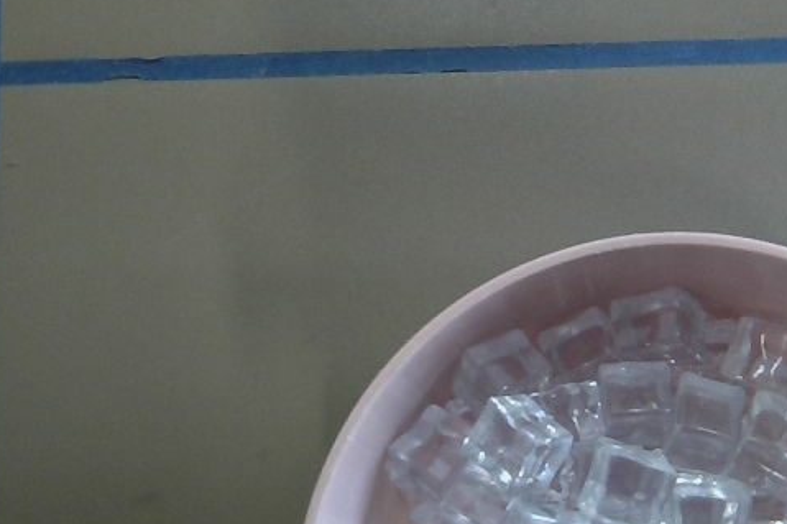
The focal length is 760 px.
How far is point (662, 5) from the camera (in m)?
0.305
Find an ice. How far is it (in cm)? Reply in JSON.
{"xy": [635, 386], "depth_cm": 24.5}
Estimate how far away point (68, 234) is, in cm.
30.8
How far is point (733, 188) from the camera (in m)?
0.300
